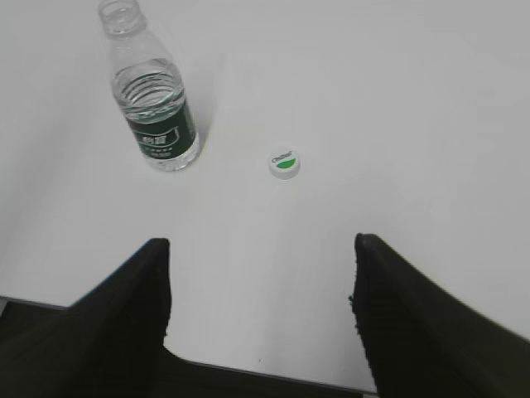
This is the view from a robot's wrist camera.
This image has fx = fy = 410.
Query: Please tell me how far I should go up or down in the tool frame to center on the bottle. Answer in centimeters. Use a full sentence.
Result: The vertical component of the bottle's offset from the gripper axis, in the wrist image, is 0.7 cm up.
Query: Is the white cap positioned to the left or right of the gripper in this frame? Use a full sentence.
Result: For alignment with the white cap, the direction of travel is right.
Query: In the left-right direction, how far is the bottle from the fingers? Answer in centimeters. Use a full sentence.
Result: The left/right displacement of the bottle relative to the tool tip is 9.0 cm to the left.
Query: Please estimate how far the bottle lies ahead of the gripper tips along its pointing axis. Answer in centimeters. Use a full sentence.
Result: Counting only the direction the gripper points, the bottle is ahead of the jaw tips by 23.9 cm.
